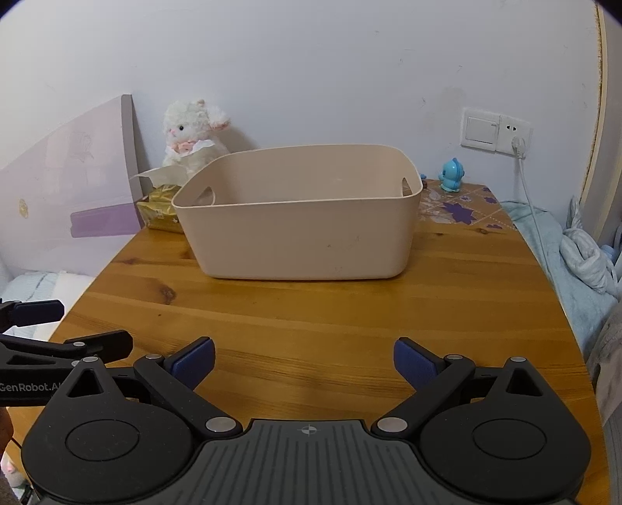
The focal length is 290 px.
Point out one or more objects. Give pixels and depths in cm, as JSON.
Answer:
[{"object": "worktop", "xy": [311, 310], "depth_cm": 32.4}, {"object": "bin", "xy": [299, 229], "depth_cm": 29.3}]

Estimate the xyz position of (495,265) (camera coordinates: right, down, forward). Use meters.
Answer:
(0.264, -0.011, 0.354)

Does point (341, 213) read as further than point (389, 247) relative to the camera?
No

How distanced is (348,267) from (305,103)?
406 millimetres

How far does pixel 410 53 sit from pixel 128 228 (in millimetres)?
806

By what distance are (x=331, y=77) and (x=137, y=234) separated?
1.655 ft

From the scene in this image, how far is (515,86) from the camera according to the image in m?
0.40

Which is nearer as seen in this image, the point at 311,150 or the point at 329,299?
the point at 329,299

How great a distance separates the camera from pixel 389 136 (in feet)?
1.79

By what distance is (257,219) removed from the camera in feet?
0.94

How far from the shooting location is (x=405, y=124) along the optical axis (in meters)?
0.52

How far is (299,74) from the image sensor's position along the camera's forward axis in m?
0.49

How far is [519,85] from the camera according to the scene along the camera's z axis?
1.293 feet

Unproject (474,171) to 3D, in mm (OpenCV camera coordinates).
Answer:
(367, -230, 551)

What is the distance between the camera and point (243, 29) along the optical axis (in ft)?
1.41

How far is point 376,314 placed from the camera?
31.1cm

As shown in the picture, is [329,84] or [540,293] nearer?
[540,293]

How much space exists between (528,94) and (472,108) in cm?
15.2
